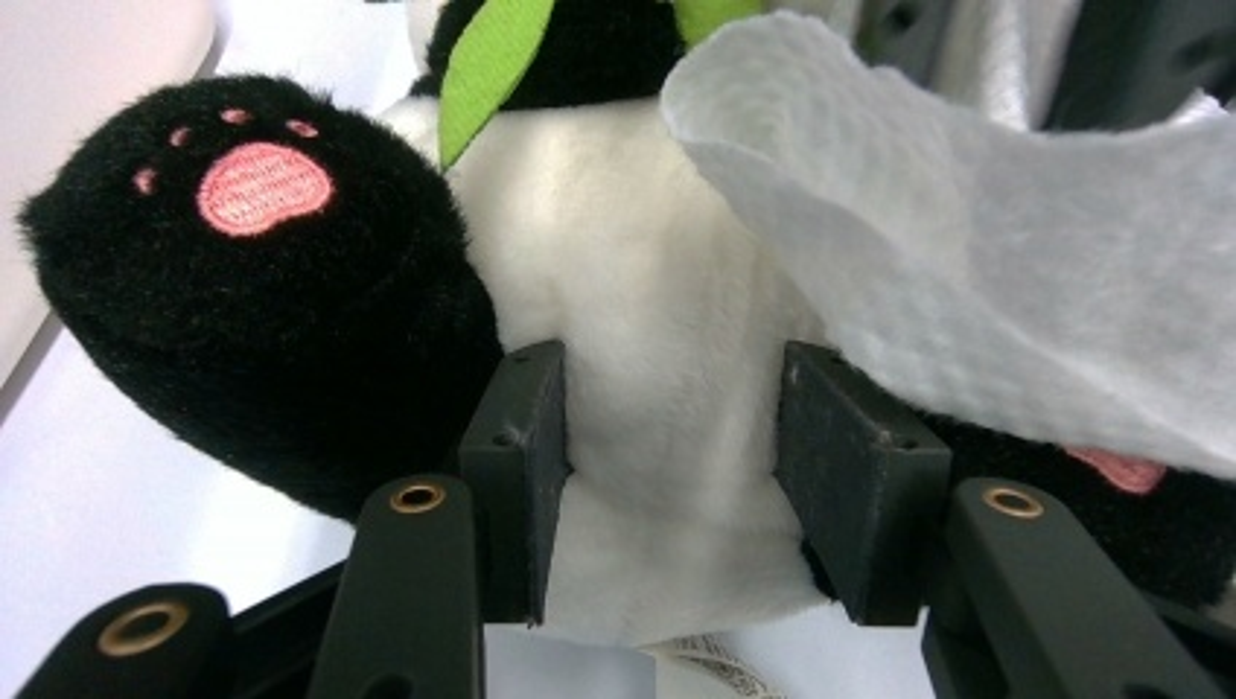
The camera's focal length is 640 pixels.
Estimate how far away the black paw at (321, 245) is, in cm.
8.2
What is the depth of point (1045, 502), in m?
0.063
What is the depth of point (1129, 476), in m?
0.085
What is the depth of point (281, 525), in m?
0.193
